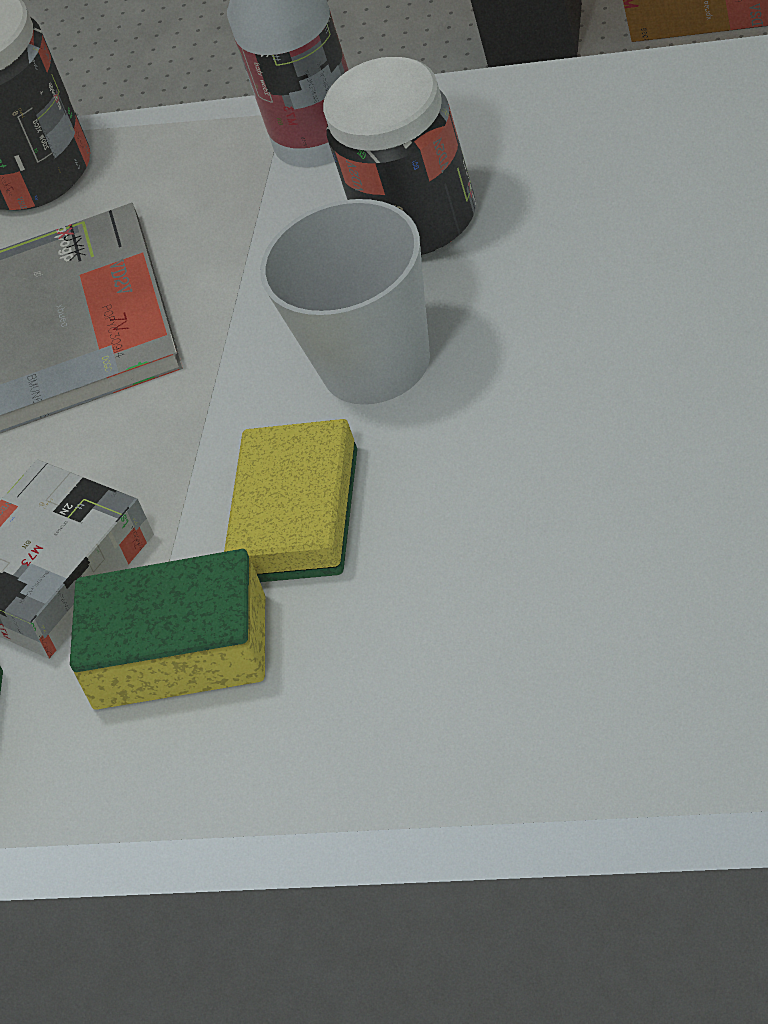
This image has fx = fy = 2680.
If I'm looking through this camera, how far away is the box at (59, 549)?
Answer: around 1.40m
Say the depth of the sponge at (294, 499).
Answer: around 1.39m
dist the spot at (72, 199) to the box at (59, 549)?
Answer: around 0.32m
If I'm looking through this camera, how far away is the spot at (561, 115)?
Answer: around 1.58m
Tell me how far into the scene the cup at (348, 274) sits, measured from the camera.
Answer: around 1.47m
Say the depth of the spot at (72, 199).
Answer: around 1.63m
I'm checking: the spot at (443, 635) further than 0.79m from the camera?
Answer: yes
